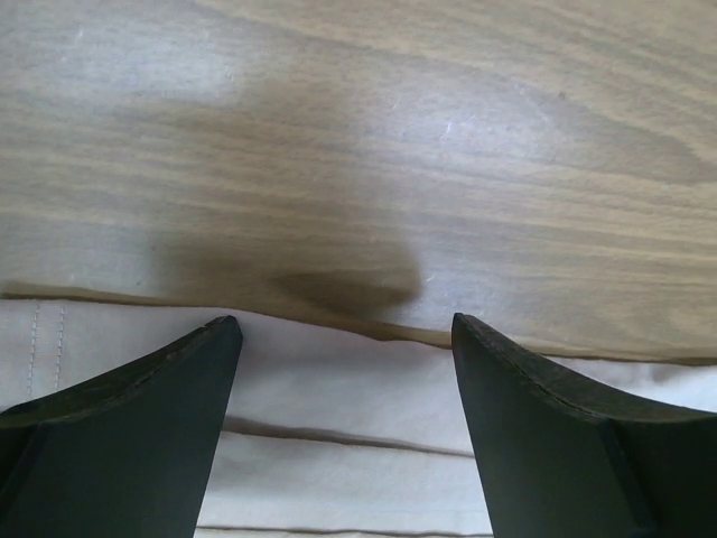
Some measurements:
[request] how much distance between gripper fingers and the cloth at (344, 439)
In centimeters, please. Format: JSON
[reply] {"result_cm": 5.5}
